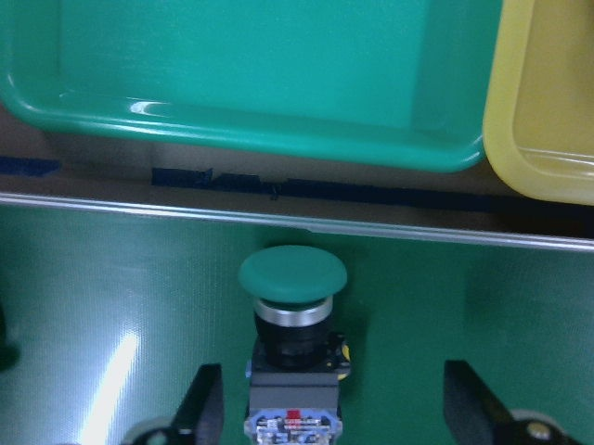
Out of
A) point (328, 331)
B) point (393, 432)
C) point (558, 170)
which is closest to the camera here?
point (328, 331)

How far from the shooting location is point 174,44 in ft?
0.73

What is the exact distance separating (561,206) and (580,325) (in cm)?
8.2

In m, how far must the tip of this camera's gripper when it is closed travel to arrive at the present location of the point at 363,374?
0.03

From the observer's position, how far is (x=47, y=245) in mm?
176

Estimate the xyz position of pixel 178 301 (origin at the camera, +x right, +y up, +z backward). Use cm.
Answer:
(-5.0, -3.3, -18.1)

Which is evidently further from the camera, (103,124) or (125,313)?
(103,124)

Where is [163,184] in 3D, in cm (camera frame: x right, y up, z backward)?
(-7.5, 2.1, -23.9)

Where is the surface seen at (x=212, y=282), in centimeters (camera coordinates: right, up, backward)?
(-3.6, -2.5, -17.9)

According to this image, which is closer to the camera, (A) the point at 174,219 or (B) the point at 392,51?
(A) the point at 174,219

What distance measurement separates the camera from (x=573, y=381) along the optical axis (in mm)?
187

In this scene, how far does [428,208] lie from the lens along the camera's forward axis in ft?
0.79

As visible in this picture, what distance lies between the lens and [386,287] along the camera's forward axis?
0.589 ft

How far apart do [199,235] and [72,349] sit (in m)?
0.08

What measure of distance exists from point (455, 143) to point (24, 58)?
21.6cm

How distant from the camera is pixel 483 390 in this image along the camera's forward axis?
0.12 m

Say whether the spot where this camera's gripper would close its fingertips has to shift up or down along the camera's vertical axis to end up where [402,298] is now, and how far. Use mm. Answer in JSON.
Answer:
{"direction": "up", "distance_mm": 26}

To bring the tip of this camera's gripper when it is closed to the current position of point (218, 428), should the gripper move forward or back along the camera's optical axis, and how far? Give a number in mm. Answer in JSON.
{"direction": "back", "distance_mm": 20}

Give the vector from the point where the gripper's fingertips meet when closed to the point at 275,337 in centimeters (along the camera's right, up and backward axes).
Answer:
(-2.1, 1.4, -0.3)

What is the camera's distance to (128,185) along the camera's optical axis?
0.779ft

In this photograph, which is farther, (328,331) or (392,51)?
(392,51)

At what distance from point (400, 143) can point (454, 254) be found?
6.6 cm

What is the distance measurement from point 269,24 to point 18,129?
0.15 m

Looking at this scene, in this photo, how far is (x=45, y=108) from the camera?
20.9 cm

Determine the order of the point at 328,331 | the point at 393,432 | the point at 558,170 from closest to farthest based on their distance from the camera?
the point at 328,331, the point at 393,432, the point at 558,170

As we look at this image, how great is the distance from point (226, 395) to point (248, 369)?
29mm

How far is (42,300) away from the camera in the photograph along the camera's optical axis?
180 mm
